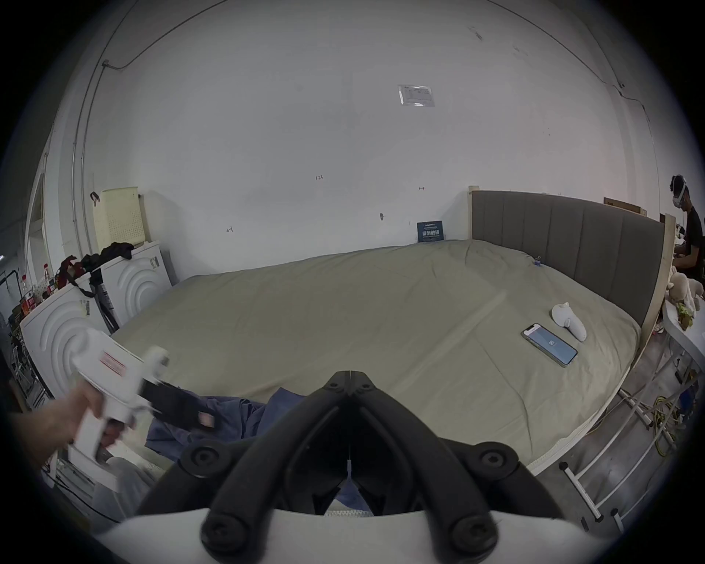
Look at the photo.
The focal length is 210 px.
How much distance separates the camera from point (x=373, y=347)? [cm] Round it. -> 43 cm, roughly.
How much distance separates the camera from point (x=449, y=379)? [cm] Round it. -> 32 cm, roughly.
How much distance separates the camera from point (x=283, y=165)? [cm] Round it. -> 106 cm, roughly.
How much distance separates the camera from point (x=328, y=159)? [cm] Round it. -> 106 cm, roughly.
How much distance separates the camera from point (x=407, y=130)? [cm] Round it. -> 101 cm, roughly.
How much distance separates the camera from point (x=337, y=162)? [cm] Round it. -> 107 cm, roughly.
